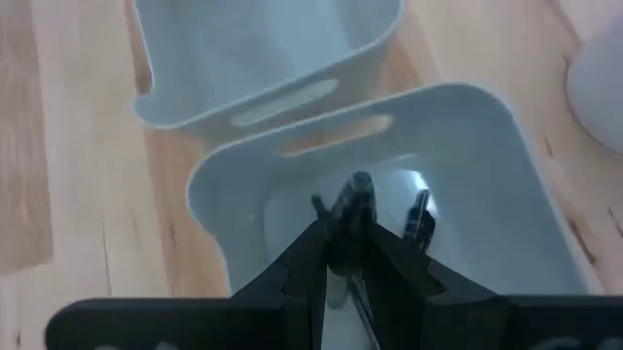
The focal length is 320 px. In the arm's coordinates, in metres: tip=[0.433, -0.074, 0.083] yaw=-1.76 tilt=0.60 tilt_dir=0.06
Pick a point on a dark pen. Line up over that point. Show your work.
Dark pen: at (352, 210)
Going straight down, the gripper lands at: (342, 230)
Error right in the picture ≈ 0.004 m
Error up in the picture ≈ 0.004 m
Picture right, in the arm's axes = (cos(yaw), sin(yaw)) = (cos(-1.76), sin(-1.76)) = (-0.188, -0.982)
Picture up, in the arm's axes = (-sin(yaw), cos(yaw)) = (0.982, -0.188)
Move = error right × picture right + error up × picture up = 0.004 × (-0.188, -0.982) + 0.004 × (0.982, -0.188) = (0.003, -0.005) m
Target = tip + move = (0.433, -0.074) + (0.003, -0.005) = (0.436, -0.079) m
Distance to move = √(0.003² + (-0.005)²) = 0.006 m
Lined up to begin with (within 0.02 m)? 0.006 < 0.02, so yes
